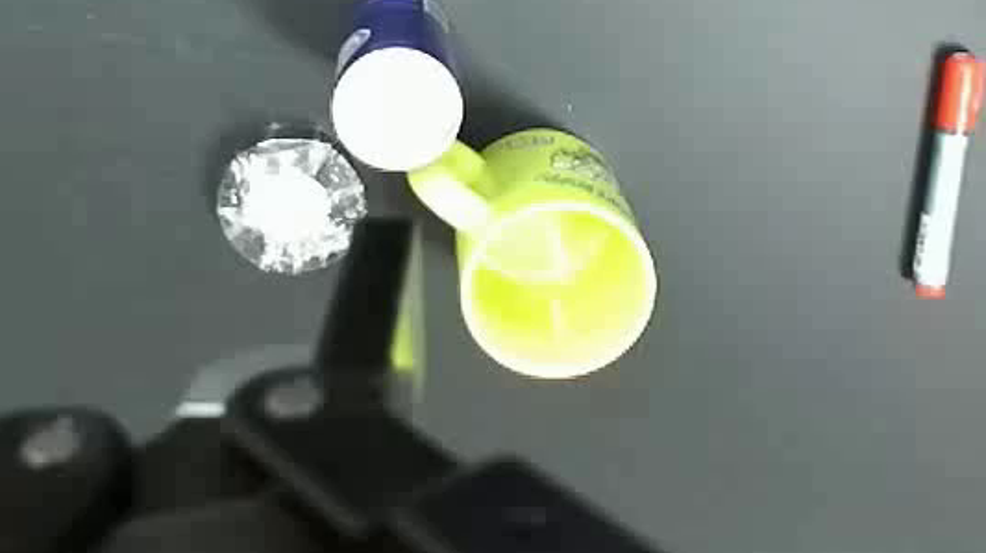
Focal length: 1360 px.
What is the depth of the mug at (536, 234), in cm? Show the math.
Physical size ≈ 11.7 cm
Endpoints: (499, 142), (591, 370)
Size in pixels = sqrt((591 - 499)^2 + (370 - 142)^2) = 246 px
Distance from the camera = focal length * physical size / size in pixels = 1360 * 11.7 / 246 = 64.7 cm
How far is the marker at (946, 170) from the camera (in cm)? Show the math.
Physical size ≈ 13.2 cm
Endpoints: (925, 296), (966, 53)
Size in pixels = sqrt((966 - 925)^2 + (296 - 53)^2) = 246 px
Distance from the camera = focal length * physical size / size in pixels = 1360 * 13.2 / 246 = 73.0 cm
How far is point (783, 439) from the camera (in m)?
0.755
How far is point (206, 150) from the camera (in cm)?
66.0
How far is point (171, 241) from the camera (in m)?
0.675
